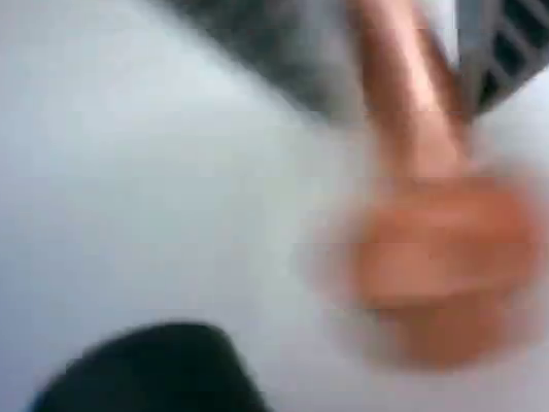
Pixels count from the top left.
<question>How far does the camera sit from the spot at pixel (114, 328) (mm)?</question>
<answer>155 millimetres</answer>
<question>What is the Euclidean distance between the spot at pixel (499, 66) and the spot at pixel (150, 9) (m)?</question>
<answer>0.081 metres</answer>
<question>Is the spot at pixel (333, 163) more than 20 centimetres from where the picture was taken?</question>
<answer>no</answer>
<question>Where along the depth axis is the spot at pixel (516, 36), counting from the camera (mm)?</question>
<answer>68 millimetres</answer>
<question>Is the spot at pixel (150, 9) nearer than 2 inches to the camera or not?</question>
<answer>no</answer>
